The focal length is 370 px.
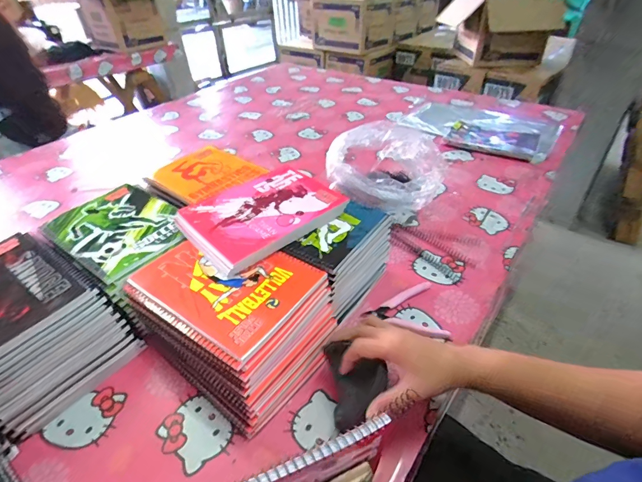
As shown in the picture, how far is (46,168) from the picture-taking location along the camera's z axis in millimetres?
927

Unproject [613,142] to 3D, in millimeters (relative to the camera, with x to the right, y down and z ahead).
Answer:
(1184, -400, 1483)

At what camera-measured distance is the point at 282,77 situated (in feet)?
4.853

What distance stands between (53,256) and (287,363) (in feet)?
1.120

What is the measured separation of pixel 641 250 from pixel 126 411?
236.8cm

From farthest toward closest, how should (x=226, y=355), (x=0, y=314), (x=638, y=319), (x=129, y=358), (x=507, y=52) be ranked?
(x=507, y=52), (x=638, y=319), (x=129, y=358), (x=0, y=314), (x=226, y=355)

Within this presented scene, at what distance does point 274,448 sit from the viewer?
405mm

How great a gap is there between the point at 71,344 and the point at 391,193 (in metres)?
0.534

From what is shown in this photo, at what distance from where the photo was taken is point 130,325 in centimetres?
47.9

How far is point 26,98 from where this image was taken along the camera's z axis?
140.7 centimetres

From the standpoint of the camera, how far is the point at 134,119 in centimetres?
134.2

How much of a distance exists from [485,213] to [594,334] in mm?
1088

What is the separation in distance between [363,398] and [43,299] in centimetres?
39.0

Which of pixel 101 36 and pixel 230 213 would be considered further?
pixel 101 36

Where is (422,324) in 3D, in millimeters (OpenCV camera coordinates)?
(147, 121, 531)

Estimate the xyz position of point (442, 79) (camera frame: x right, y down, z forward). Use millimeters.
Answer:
(705, -937, 2131)

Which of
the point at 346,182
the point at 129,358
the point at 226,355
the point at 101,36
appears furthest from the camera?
the point at 101,36

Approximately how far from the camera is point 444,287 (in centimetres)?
58.4

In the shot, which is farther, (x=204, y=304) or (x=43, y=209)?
(x=43, y=209)

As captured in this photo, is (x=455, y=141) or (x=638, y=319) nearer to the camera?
(x=455, y=141)

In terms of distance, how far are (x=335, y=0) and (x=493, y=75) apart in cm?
117.5

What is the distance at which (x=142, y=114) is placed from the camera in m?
1.360

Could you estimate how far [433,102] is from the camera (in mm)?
1219
